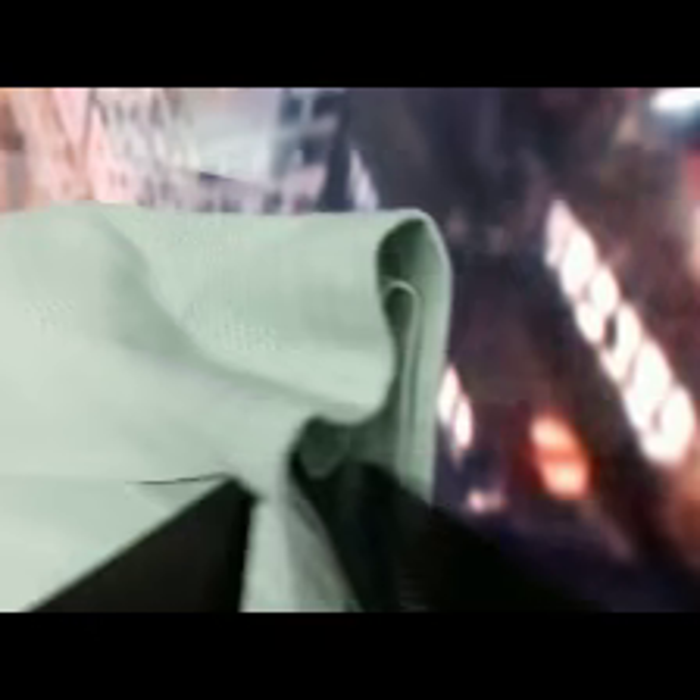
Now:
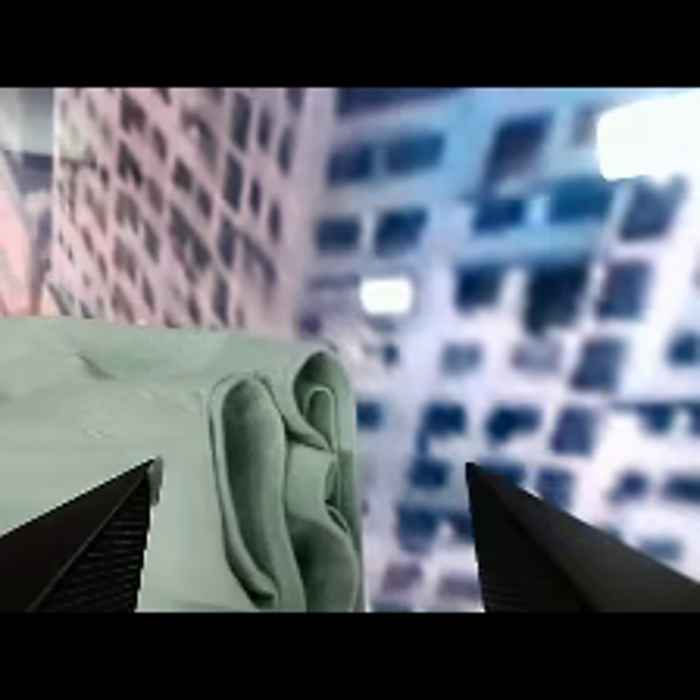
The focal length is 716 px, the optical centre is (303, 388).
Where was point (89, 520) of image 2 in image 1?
on the gripper
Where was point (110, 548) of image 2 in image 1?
on the gripper
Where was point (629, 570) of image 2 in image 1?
on the gripper
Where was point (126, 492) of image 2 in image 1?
on the gripper
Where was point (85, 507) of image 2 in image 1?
on the gripper
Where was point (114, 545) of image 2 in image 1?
on the gripper
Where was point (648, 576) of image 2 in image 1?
on the gripper
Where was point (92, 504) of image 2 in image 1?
on the gripper
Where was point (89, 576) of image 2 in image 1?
on the gripper
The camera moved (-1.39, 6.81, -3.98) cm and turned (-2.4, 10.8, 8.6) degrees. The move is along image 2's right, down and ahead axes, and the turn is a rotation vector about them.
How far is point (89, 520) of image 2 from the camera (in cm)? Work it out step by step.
In image 1: it moves with the camera, so can't triangulate
Estimated depth ≈ 16.0 cm
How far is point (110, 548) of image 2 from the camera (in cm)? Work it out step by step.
In image 1: it moves with the camera, so can't triangulate
Estimated depth ≈ 15.8 cm
